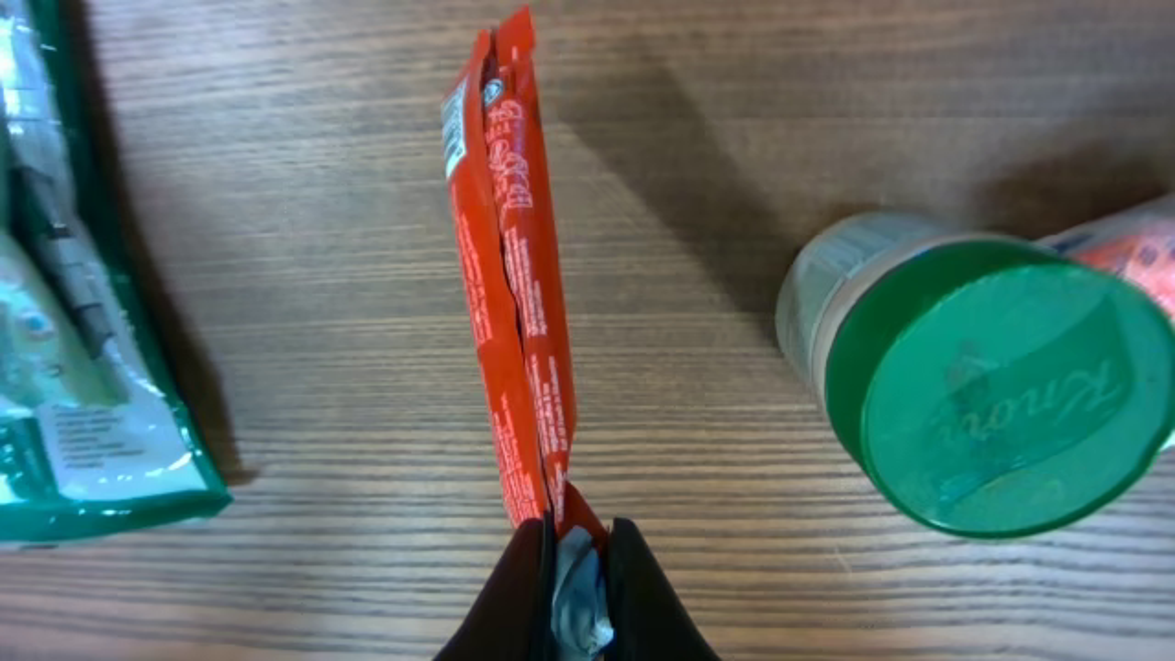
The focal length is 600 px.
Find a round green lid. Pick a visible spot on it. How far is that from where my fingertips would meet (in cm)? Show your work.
Where the fingertips would meet: at (580, 548), depth: about 9.5 cm
Round green lid: at (1001, 360), depth: about 12.3 cm
Ahead = object depth - fingertip depth = 12.3 - 9.5 = 2.8 cm
Right of the fingertips: about 8.8 cm
Down from the fingertips: about -2.8 cm
Distance = sqrt(ahead^2 + right^2 + down^2) = sqrt(2.8^2 + 8.8^2 + (-2.8)^2) = 9.6 cm
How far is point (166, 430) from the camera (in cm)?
23.0
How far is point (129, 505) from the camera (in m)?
0.245
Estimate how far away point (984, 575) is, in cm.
23.6
